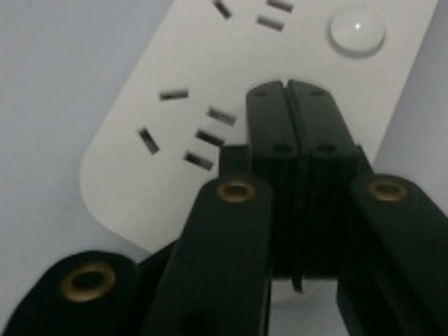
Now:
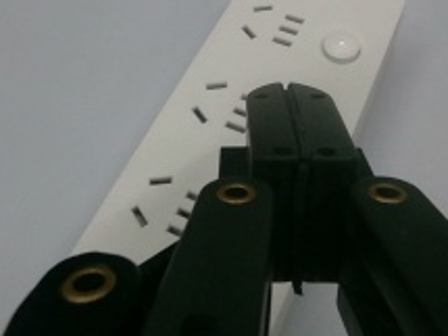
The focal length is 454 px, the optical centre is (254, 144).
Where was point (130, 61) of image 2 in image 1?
out of view
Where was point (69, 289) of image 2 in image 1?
on the gripper
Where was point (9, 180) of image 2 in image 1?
[57, 6]
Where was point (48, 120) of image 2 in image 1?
out of view
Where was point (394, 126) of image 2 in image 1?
out of view
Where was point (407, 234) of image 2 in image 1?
on the gripper
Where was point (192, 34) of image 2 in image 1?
out of view
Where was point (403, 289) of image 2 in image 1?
on the gripper
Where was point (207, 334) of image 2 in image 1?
on the gripper
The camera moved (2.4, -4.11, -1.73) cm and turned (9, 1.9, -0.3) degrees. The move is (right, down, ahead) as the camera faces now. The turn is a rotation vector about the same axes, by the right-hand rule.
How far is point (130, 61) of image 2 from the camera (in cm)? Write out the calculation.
In image 1: out of view, so can't triangulate
Estimated depth ~ 22.1 cm
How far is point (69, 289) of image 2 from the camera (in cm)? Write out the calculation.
In image 1: it moves with the camera, so can't triangulate
Estimated depth ~ 6.0 cm
